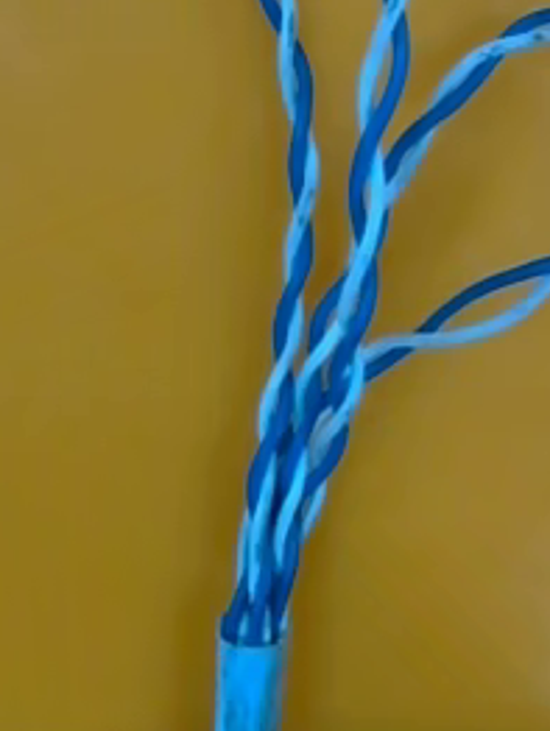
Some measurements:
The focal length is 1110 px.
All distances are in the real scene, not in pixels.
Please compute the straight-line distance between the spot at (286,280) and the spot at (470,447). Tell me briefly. Roughly 2.2 cm.
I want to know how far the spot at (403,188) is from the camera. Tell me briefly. Depth: 8.5 cm.
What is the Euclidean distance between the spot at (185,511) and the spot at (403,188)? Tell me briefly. About 3.2 cm, straight-line.
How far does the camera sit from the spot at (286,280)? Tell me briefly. About 8.8 cm from the camera.
